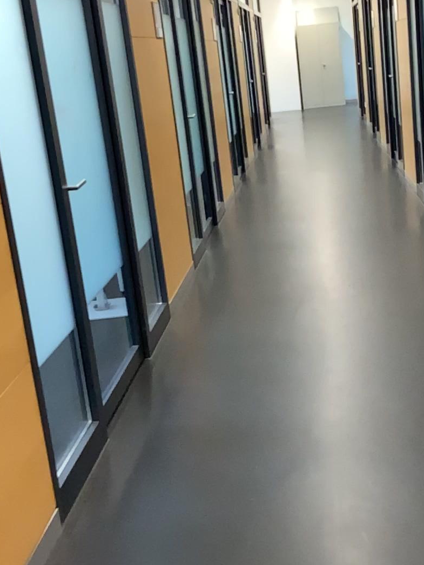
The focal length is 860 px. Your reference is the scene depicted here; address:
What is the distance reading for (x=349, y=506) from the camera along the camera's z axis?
273cm

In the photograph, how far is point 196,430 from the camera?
3.44 metres

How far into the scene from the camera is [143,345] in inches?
171

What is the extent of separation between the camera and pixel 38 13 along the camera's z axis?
3158 millimetres

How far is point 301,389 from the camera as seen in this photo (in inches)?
145

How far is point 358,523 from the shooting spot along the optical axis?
2.64m

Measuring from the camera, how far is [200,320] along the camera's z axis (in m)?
4.73

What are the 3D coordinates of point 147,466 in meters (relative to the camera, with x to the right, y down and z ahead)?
(-0.23, 0.67, 3.20)

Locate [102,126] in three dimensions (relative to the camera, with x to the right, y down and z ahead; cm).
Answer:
(-51, -74, 409)

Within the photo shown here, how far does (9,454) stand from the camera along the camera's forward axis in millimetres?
2514

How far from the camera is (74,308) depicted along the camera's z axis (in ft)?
11.1
